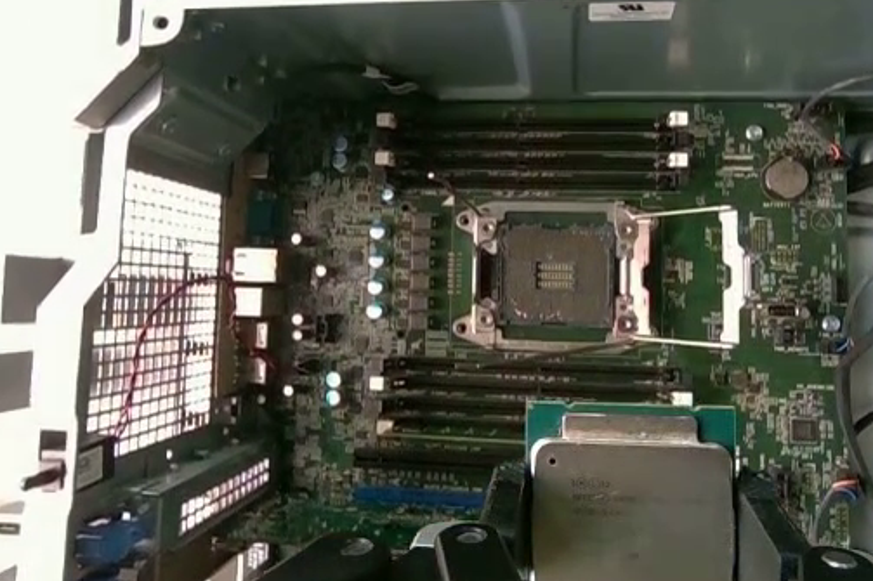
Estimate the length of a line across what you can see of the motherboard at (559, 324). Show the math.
Physical span ≈ 28.1 cm
Edge pixels: (276, 320), (840, 328)
Apparent span = √((840 − 276)² + (328 − 320)²) = 564 px
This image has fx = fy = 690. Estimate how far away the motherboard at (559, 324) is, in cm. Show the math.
Depth = focal length × physical span / apparent span = 690 × 28.1 / 564 = 34.4 cm
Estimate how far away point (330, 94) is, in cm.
35.4
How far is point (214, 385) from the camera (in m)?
0.33
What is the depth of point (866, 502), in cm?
32.3
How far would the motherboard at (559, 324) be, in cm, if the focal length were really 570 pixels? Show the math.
Depth = focal length × physical span / apparent span = 570 × 28.1 / 564 = 28.4 cm
